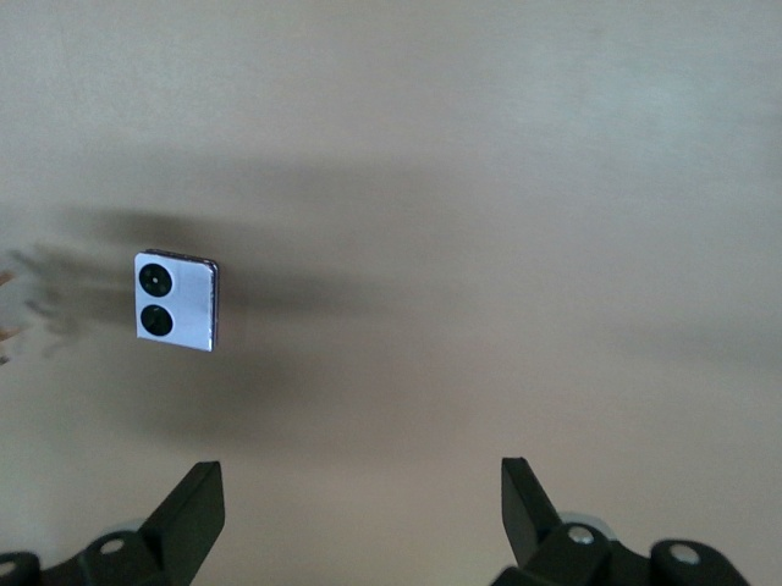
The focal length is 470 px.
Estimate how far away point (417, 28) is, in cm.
34.6
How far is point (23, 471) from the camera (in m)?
0.541
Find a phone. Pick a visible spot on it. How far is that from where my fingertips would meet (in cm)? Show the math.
Where the fingertips would meet: pixel (362, 466), depth ≈ 16.4 cm
Phone: pixel (179, 302), depth ≈ 42.4 cm
Ahead = object depth - fingertip depth = 42.4 - 16.4 = 26.0 cm
Right of the fingertips ≈ -18.3 cm
Down from the fingertips ≈ -5.3 cm
Straight-line distance = √(ahead² + right² + down²) = √(26.0² + (-18.3)² + (-5.3)²) = 32.2 cm
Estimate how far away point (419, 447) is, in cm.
46.0
